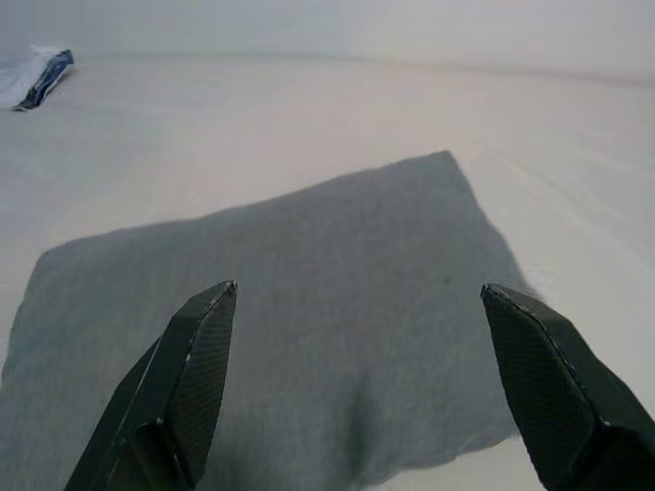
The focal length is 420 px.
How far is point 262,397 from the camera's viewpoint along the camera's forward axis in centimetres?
23.5

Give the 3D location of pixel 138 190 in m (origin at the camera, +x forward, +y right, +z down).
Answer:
(0.541, -0.248, -0.064)

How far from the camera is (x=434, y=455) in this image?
0.23 meters

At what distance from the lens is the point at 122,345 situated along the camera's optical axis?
0.849ft

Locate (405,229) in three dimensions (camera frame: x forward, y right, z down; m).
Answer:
(0.306, 0.055, -0.008)

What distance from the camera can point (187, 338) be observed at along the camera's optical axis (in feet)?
0.27

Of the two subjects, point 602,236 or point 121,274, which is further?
point 602,236

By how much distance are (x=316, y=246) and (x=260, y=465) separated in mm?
140

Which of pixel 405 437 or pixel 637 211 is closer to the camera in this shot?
pixel 405 437

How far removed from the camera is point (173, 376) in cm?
7.3

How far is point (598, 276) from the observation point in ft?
1.56

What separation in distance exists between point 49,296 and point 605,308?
0.51 m

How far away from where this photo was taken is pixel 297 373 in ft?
0.79

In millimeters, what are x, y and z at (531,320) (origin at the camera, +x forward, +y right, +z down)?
(87, 42, 17)

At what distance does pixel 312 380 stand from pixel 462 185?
214 millimetres

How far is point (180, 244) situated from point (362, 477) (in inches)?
7.77

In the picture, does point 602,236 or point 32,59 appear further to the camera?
point 32,59

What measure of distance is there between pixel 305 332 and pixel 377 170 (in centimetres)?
18.4

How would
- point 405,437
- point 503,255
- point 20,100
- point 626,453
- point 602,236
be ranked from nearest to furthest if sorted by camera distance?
1. point 626,453
2. point 405,437
3. point 503,255
4. point 602,236
5. point 20,100

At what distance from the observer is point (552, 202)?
571mm

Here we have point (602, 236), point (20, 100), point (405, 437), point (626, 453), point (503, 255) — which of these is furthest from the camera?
point (20, 100)

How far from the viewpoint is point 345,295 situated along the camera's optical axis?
0.876 feet
